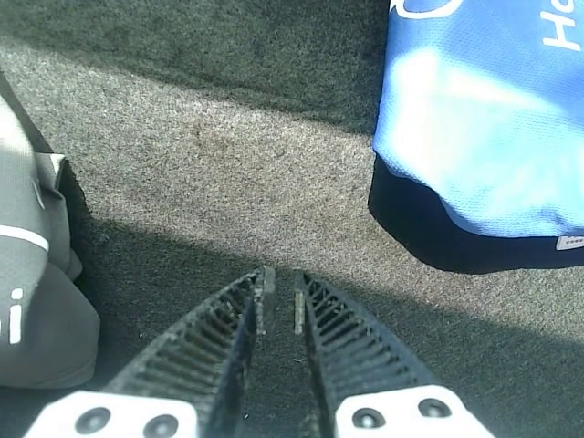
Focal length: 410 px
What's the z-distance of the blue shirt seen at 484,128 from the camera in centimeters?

I'd say 17.4 cm.

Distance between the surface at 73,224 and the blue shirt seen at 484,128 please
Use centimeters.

About 19.4 cm, straight-line.

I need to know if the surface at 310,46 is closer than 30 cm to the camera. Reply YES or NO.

YES

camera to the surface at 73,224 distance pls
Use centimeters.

The camera is 20.5 cm from the surface at 73,224.

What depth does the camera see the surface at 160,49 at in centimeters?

The depth is 20.8 cm.

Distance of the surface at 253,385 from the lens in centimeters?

21.3 cm.

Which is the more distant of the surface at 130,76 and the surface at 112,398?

I think the surface at 130,76.

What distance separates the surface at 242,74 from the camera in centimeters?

Maybe 21.2 cm.

